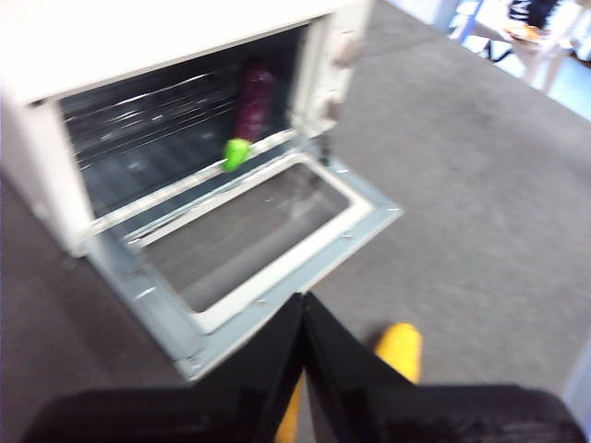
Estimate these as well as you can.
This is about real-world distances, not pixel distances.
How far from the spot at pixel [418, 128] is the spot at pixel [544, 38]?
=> approx. 142 centimetres
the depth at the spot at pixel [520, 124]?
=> approx. 73 centimetres
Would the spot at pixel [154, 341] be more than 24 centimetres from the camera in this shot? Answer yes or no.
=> yes
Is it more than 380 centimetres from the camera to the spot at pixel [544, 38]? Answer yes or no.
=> no
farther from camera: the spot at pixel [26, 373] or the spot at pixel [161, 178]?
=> the spot at pixel [161, 178]
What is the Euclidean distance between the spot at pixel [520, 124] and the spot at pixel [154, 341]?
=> approx. 68 centimetres
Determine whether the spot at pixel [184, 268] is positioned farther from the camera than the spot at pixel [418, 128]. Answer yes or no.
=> no
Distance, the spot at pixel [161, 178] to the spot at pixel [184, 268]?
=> approx. 11 centimetres
